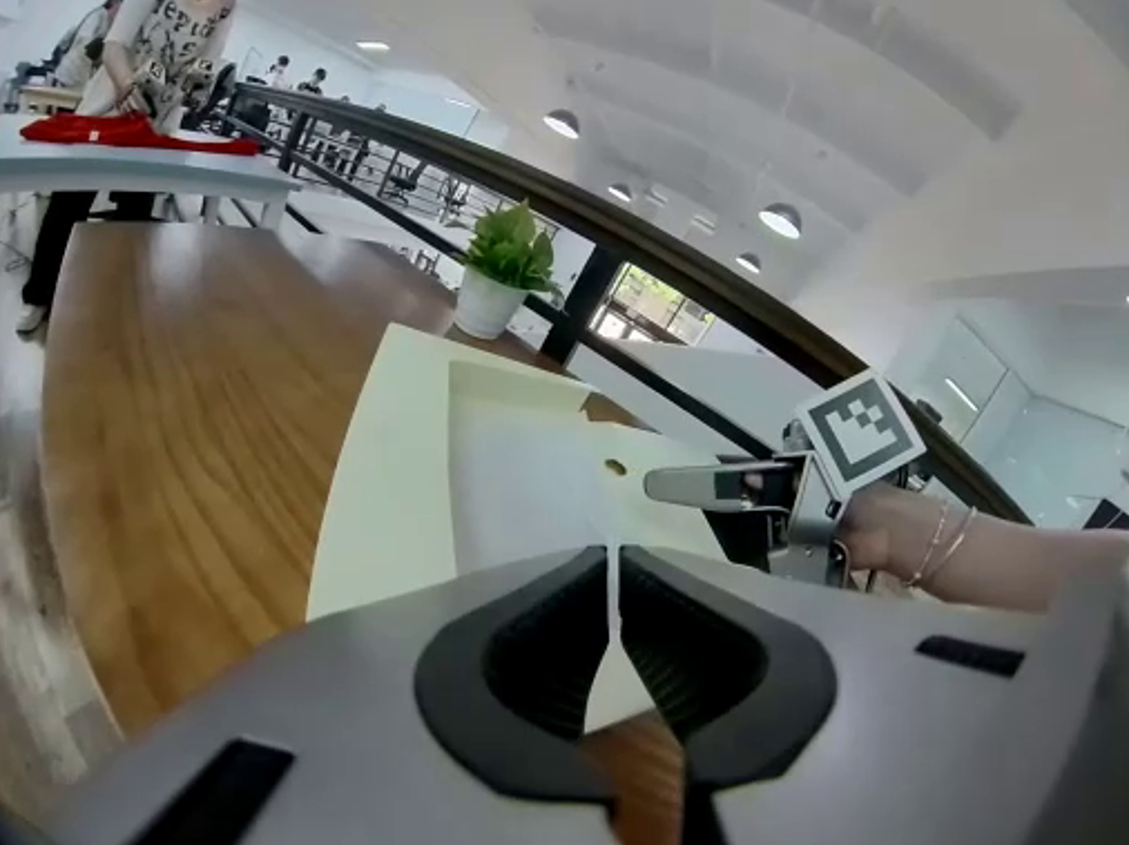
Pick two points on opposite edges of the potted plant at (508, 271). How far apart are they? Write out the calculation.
Actual size ≈ 12.6 cm
Opposite edges: (464, 262), (550, 281)
Size in pixels = √((550 - 464)² + (281 - 262)²) = 88 px
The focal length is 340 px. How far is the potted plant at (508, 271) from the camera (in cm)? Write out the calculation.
Distance = focal length × actual size / size in pixels = 340 × 12.6 / 88 = 48.7 cm
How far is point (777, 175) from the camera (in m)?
3.58
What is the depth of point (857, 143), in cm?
245.8
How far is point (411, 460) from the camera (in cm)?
16.9
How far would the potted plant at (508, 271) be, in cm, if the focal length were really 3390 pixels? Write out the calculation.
Distance = focal length × actual size / size in pixels = 3390 × 12.6 / 88 = 485.4 cm
